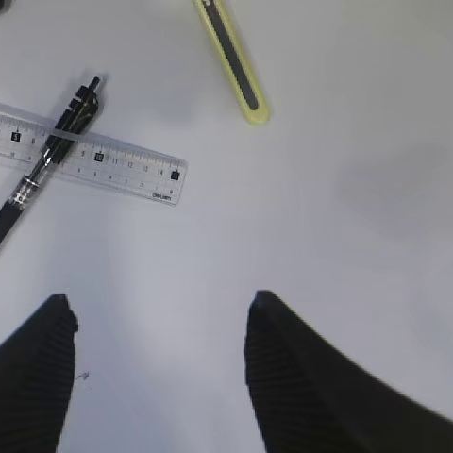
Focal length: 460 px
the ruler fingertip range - 0.185 metres
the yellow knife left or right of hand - right
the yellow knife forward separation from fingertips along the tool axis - 0.198 metres
